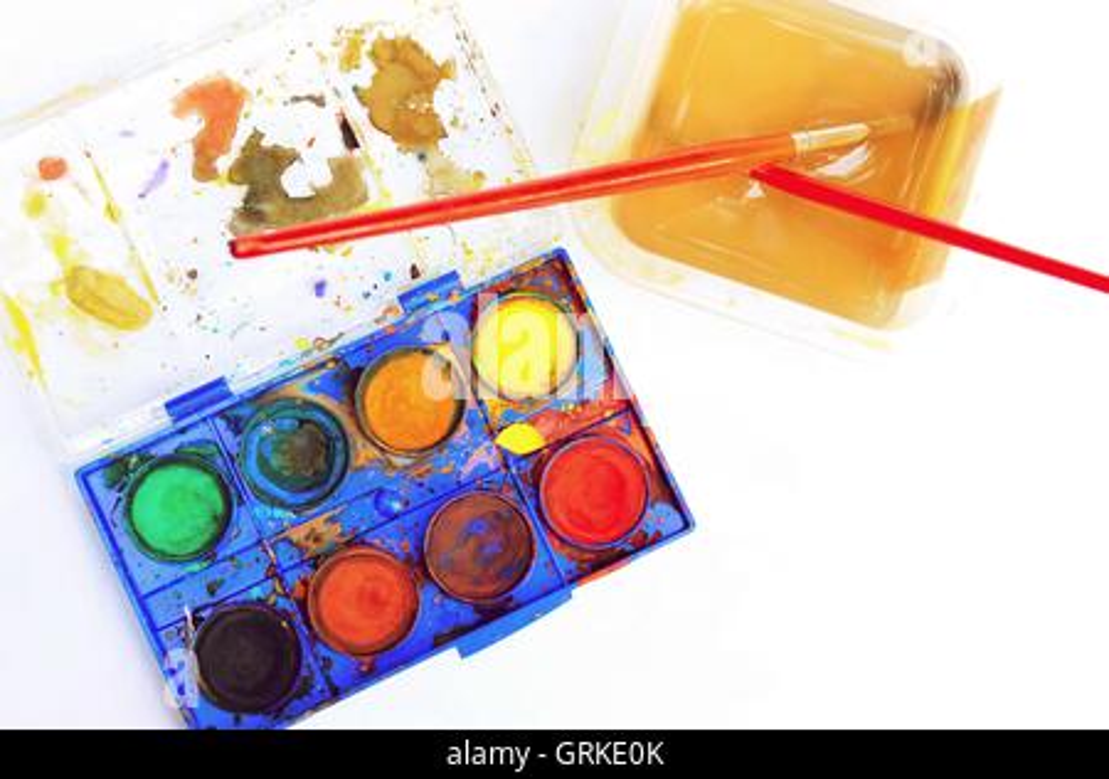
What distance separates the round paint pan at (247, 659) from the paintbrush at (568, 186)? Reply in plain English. Straight line: 0.146 meters.
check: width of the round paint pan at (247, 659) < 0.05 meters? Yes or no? Yes
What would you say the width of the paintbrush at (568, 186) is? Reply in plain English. Around 0.006 meters across.
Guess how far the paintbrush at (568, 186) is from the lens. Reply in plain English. Roughly 0.423 meters.
